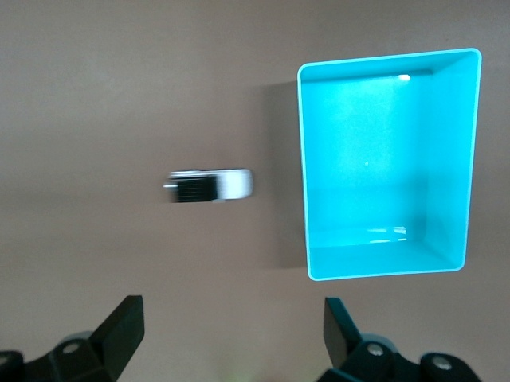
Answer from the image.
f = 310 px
Determine the lateral and vertical displacement of the end effector required to align it with the jeep at (211, 185) in the end effector's frame. Measure in centimetres. Roughly is fine.
left: 6, then up: 3
In the direction the gripper is pointing, how far off is the jeep at (211, 185)? Measure in centimetres. Roughly is fine. Number only.
38
